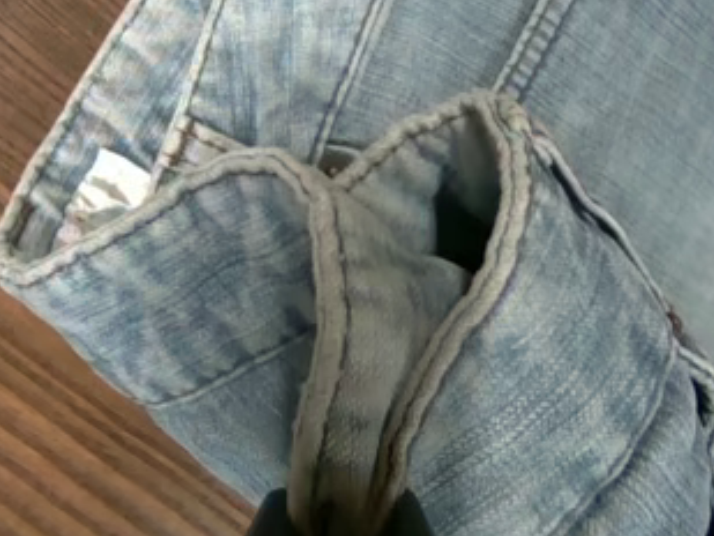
**What distance separates the point at (417, 47) from the camera?**
207 mm

**Let me know the depth of the point at (28, 315).**
174 mm

**Which one is deeper in the image, the point at (421, 49) or the point at (576, 484)?**
the point at (421, 49)

**What distance is there between the point at (28, 315) and the point at (417, 47)?**
123 mm

**How far does the point at (601, 470) sit from the point at (421, 49)?**
121 mm

